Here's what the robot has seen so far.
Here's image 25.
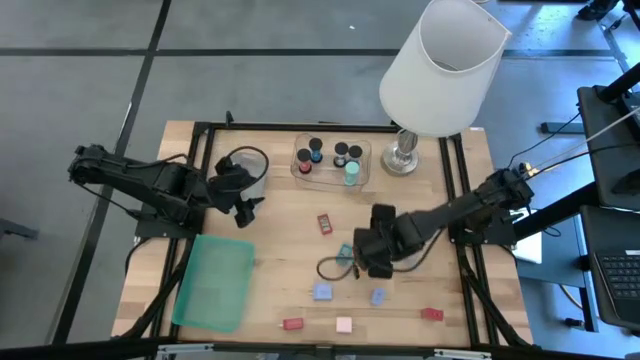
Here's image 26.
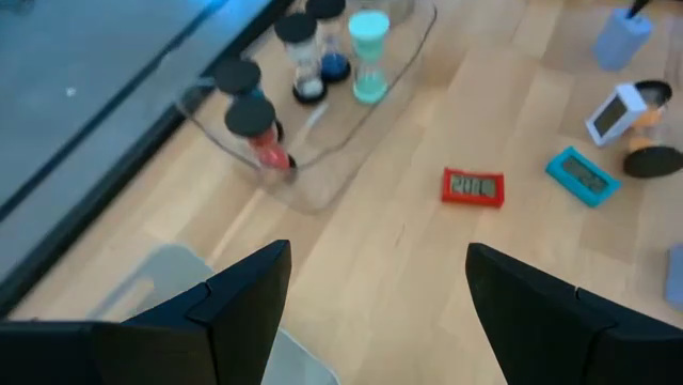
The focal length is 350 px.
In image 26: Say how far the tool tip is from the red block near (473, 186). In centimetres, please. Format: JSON {"value_cm": 28.7}
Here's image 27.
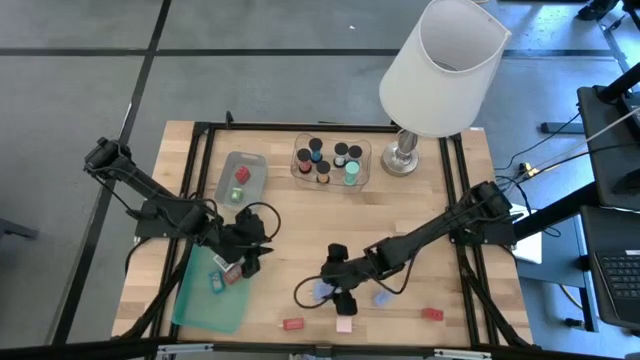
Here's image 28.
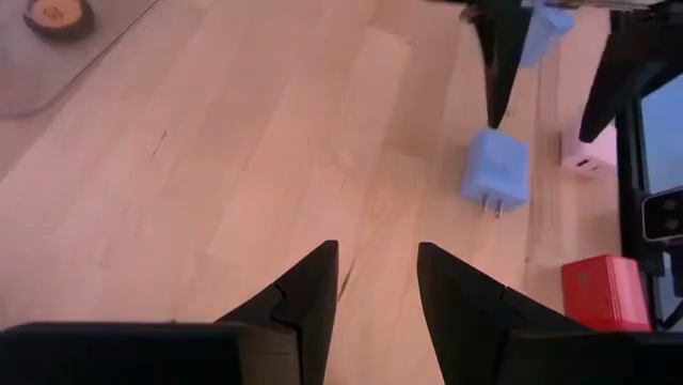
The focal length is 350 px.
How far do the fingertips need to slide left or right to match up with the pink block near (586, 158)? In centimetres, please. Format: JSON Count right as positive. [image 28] {"right_cm": 20.7}
